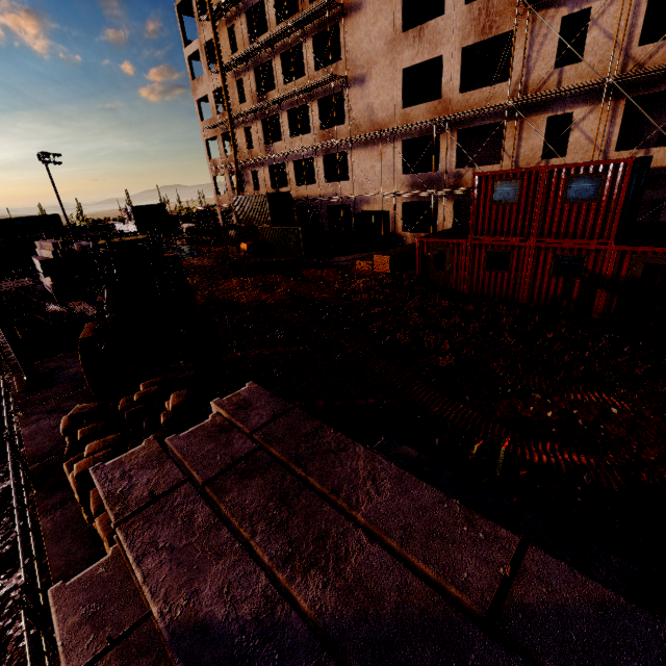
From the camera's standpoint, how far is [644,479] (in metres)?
5.88

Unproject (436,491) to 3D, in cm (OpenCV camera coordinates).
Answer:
(78, 120, 252)

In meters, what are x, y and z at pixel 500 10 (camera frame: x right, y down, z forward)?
(8.60, -16.58, 17.14)

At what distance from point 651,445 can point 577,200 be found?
8.51 m

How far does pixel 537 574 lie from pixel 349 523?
1.15 metres

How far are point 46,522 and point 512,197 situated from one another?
16245 millimetres

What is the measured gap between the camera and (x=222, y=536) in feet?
7.68

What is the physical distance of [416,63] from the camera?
20828 millimetres

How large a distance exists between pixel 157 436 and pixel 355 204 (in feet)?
83.5

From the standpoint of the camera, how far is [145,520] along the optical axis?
251 centimetres

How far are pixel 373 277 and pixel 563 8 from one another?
49.6ft

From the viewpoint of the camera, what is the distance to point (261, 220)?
2888 centimetres

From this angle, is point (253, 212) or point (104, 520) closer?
point (104, 520)

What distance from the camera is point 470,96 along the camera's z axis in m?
19.3

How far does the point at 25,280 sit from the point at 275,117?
28636 millimetres

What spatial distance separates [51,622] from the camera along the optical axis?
4.02 meters

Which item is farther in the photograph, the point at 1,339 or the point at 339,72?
the point at 339,72

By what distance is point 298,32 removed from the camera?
1022 inches

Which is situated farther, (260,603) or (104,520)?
(104,520)

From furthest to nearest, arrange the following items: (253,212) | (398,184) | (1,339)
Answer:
(253,212) → (398,184) → (1,339)

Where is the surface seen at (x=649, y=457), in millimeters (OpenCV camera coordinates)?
(5996, 2353, 6301)

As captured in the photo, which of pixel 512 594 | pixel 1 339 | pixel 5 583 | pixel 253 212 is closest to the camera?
pixel 512 594

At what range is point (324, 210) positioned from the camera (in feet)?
100
